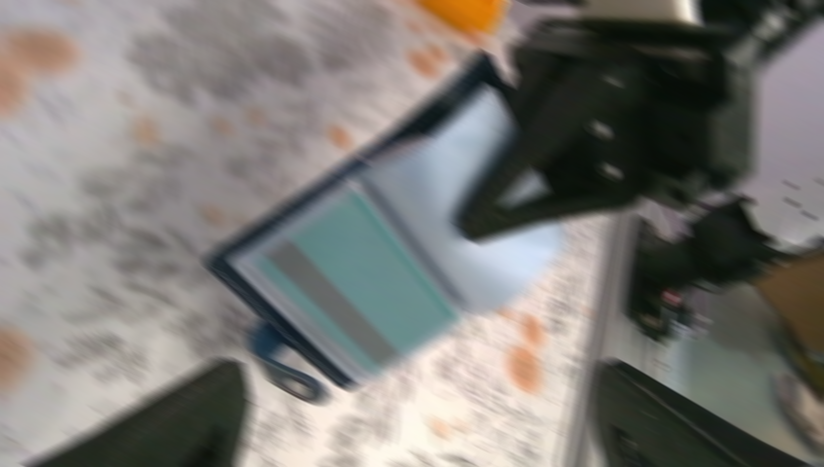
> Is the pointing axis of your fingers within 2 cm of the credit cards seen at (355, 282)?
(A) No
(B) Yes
A
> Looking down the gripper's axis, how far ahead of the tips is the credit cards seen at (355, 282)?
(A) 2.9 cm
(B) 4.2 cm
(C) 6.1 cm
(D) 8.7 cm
D
